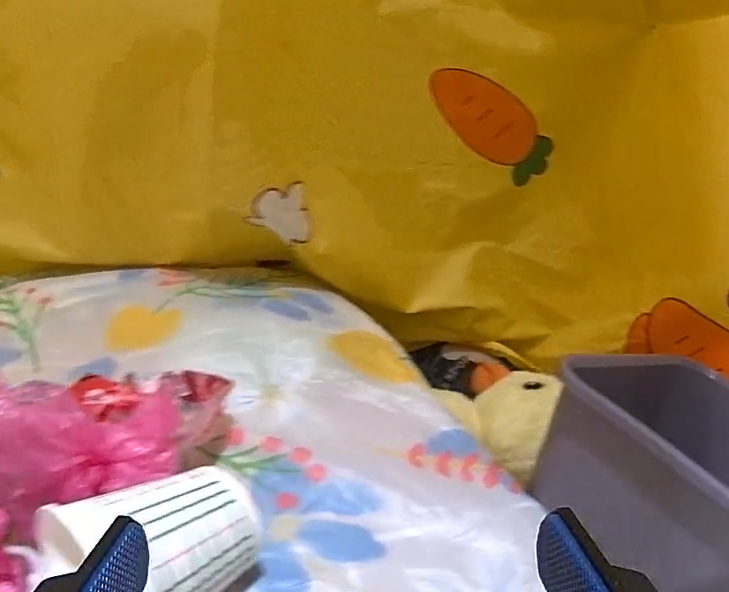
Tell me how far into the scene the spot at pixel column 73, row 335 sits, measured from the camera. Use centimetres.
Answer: 37.6
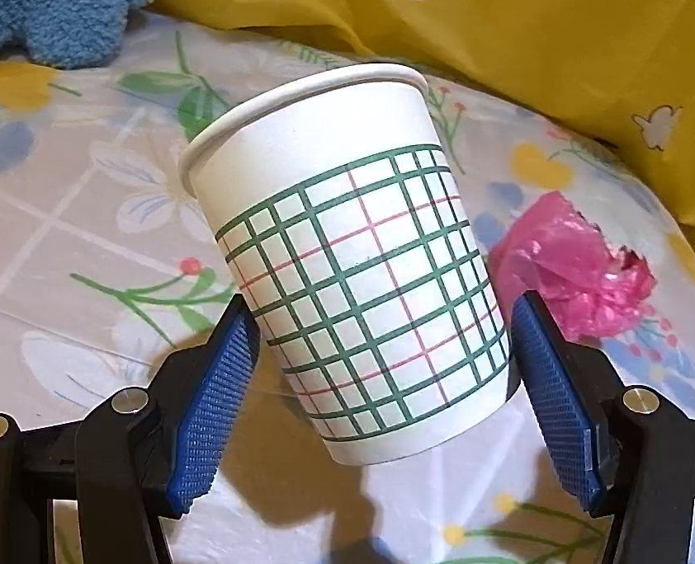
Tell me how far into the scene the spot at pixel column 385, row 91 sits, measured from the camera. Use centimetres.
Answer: 9.7
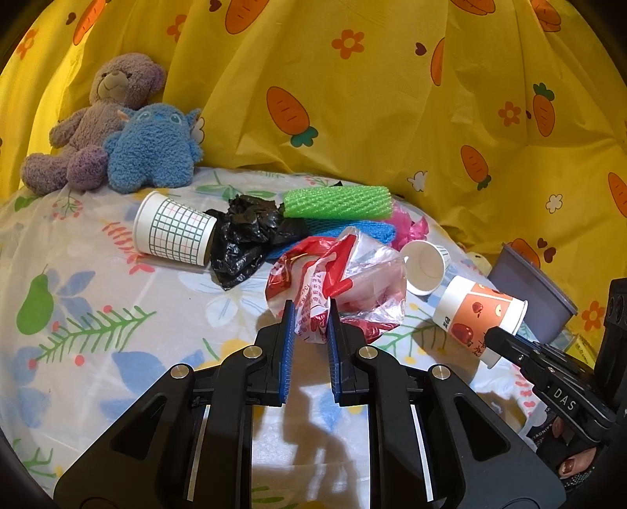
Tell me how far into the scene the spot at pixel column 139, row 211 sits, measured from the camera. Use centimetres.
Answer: 18.0
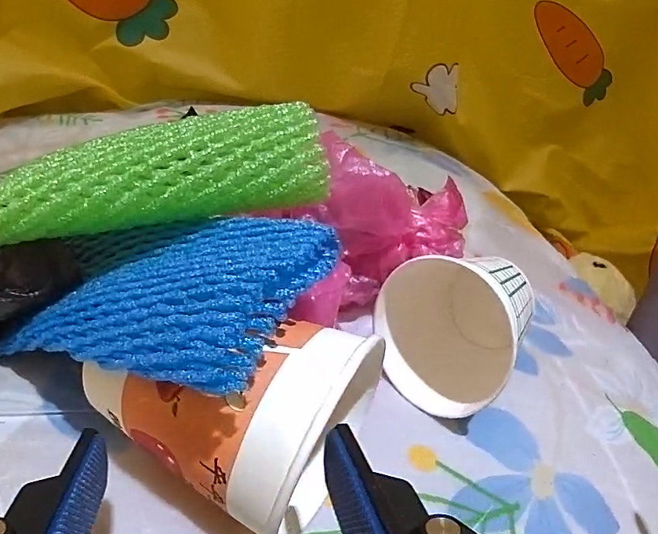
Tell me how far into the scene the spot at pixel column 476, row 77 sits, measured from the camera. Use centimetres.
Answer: 49.1
